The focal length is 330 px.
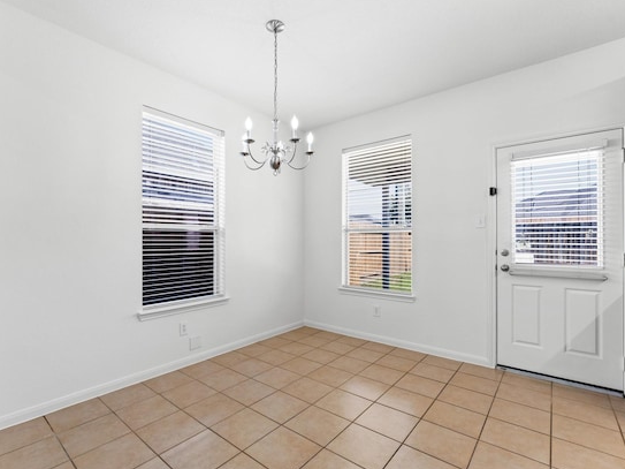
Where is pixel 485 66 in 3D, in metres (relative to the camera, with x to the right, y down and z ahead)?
(1.55, -1.52, 3.13)

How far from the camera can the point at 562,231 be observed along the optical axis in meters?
3.03

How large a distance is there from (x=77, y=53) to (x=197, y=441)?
294 cm

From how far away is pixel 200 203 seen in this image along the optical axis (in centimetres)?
344

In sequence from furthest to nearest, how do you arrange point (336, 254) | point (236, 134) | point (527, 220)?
point (336, 254) > point (236, 134) > point (527, 220)

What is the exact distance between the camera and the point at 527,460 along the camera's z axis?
6.39ft

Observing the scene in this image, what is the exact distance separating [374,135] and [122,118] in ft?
9.02

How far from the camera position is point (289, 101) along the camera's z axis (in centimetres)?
380

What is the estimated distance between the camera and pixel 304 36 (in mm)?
2586

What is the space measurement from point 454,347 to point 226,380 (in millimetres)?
2321

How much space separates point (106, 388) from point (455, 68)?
4.11m

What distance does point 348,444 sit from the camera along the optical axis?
6.71ft

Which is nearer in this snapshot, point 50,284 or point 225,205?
point 50,284

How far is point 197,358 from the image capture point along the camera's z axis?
3292 millimetres

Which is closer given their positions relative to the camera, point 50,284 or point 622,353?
point 50,284

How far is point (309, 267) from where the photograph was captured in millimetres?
4726

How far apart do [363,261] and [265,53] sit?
2616 millimetres

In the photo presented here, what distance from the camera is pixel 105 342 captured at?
2.60m

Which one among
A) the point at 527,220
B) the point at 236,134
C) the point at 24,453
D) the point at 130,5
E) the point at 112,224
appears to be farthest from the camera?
the point at 236,134

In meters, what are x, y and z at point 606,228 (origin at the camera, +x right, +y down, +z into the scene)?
(2.35, -0.04, 2.85)

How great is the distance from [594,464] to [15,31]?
4.48 meters

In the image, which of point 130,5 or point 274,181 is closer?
point 130,5

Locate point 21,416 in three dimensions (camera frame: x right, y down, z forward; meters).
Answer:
(-2.00, 1.25, 2.13)
